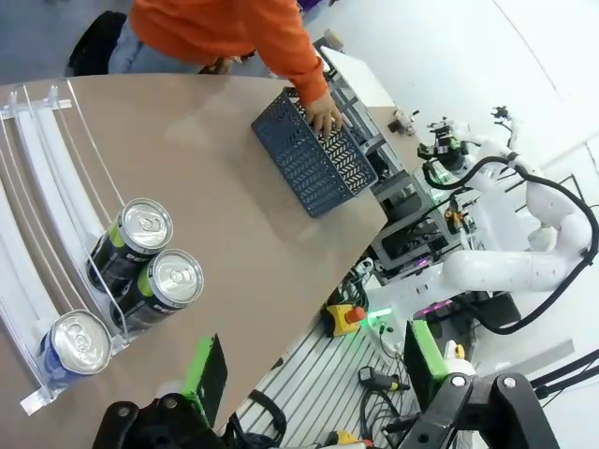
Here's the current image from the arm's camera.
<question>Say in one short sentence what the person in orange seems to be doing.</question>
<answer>The person seems to be placing or holding a basket at the edge of the table.</answer>
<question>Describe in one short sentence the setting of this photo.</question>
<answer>It is a robotics lab or workshop with a brown table and a white robot arm.</answer>
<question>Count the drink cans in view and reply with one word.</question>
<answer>Three</answer>
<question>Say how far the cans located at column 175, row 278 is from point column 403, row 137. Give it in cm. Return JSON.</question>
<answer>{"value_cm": 272.2}</answer>
